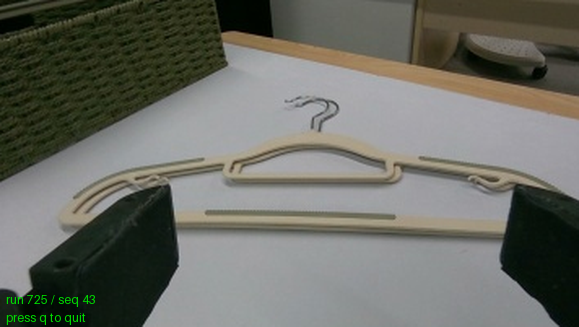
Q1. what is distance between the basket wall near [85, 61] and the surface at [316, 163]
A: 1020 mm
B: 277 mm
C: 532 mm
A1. B

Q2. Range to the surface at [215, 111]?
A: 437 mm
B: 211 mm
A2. A

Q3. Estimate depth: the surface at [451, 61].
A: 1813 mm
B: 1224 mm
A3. A

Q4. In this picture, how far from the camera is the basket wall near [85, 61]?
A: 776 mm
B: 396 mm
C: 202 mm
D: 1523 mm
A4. B

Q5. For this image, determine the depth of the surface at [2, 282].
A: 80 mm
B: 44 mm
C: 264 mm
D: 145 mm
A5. C

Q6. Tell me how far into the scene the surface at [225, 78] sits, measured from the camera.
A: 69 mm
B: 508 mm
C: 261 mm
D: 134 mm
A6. B

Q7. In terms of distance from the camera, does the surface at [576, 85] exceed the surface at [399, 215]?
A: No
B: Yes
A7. B

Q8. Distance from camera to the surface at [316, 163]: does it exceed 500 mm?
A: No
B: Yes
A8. A

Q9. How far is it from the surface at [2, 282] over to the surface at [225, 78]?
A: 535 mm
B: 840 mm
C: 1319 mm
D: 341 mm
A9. D

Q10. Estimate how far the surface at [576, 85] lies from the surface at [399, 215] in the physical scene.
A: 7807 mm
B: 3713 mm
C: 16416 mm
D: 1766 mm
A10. D

